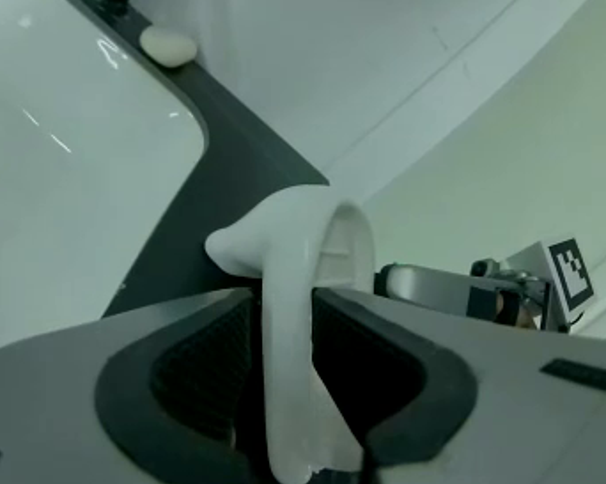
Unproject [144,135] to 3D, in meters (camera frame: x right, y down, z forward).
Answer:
(-0.120, -0.075, 0.170)

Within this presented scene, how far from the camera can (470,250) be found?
26.75 inches

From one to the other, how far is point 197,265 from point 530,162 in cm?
75.0

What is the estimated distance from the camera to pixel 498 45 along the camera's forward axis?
26.9 cm

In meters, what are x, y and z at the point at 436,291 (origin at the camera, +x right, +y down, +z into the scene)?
(0.085, 0.035, 0.171)

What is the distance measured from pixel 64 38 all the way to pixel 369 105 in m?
0.365

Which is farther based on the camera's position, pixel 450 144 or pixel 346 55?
pixel 450 144

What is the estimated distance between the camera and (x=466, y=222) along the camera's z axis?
2.092 ft

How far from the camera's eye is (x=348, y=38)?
10.48 inches

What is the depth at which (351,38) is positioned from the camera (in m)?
0.266

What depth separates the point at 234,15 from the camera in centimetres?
23.7

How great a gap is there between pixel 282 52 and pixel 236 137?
13.3cm

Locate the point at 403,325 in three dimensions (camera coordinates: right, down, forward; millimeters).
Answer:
(29, 25, 78)

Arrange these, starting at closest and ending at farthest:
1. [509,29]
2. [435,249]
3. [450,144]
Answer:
[509,29] < [450,144] < [435,249]

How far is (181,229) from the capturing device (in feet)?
0.514

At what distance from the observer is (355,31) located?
26.0cm

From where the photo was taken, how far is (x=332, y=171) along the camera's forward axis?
1.329 feet

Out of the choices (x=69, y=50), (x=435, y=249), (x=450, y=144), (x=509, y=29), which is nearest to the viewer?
(x=69, y=50)

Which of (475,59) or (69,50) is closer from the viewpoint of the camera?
(69,50)

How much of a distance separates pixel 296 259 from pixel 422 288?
10.7 cm

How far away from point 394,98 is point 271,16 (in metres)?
0.200

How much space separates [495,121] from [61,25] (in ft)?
2.503

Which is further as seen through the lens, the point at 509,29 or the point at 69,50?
the point at 509,29
